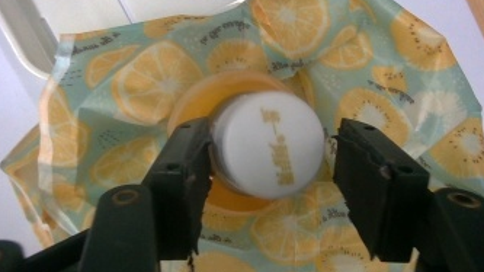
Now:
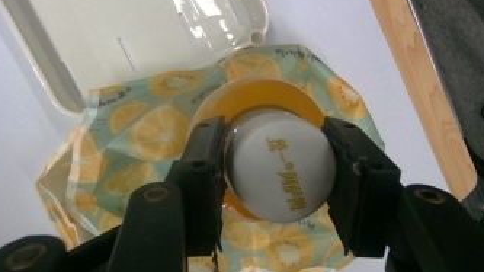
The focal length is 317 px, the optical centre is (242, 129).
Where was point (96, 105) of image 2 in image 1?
[69, 53]
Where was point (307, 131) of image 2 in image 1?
moved
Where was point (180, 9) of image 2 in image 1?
out of view
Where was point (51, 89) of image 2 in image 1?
[19, 42]
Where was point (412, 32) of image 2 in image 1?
out of view
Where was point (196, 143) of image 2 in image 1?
on the gripper
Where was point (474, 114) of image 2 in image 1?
out of view
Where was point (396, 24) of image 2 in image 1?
out of view
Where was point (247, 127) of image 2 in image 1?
moved
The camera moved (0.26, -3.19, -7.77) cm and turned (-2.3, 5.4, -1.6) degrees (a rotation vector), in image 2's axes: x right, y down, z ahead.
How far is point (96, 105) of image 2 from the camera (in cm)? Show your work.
In image 1: (69, 53)
Lens distortion: small
Corrected for the turn = (69, 53) rotated by (2.3, -5.4, 1.6) degrees = (28, 29)
Parallax in y = 29 − 105 = -76 px
Pixels from centre = 29 − 129 = -100 px
Depth = (focal length × move down − pixels from centre × move ahead) / parallax = (317 × (-3.19) − (-100) × (-7.77)) / (-76) = (-1011.23 − 777) / (-76) = -1788.23 / (-76) = 23.5 cm
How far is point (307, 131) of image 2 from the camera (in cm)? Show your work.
In image 1: it moved, so can't triangulate
Estimated depth ≈ 9.0 cm
